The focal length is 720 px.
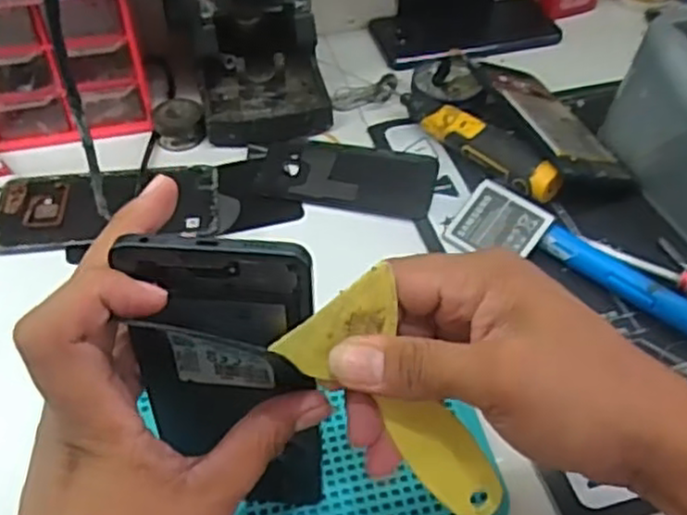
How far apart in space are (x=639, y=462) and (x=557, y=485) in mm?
118

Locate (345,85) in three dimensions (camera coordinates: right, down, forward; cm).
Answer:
(0.2, -14.3, 60.2)

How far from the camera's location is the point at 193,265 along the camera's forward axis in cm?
26.5

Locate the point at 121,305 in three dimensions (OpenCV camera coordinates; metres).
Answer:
(-0.076, 0.016, 0.249)

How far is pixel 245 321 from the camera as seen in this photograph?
27.7 centimetres

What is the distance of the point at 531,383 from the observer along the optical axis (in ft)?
0.808

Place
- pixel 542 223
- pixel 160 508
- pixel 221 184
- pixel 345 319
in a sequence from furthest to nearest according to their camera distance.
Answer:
1. pixel 221 184
2. pixel 542 223
3. pixel 345 319
4. pixel 160 508

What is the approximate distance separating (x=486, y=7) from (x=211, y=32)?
0.930ft

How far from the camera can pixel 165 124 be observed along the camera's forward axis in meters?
0.542

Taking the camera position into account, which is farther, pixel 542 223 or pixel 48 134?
pixel 48 134

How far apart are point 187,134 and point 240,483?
0.335m

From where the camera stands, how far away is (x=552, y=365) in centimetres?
25.0

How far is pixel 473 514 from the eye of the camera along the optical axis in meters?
0.313

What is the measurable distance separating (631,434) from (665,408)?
0.051 feet

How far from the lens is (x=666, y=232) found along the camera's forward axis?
49.0cm

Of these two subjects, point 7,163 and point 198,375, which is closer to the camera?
point 198,375

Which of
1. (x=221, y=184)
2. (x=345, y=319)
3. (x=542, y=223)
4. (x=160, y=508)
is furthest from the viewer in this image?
(x=221, y=184)

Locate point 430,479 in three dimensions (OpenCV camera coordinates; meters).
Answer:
(0.036, 0.093, 0.306)

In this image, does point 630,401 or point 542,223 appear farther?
point 542,223

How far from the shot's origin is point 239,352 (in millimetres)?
292

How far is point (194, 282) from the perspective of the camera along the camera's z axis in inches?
10.58

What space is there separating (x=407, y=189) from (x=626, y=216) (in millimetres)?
153

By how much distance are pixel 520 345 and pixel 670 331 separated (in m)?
0.225
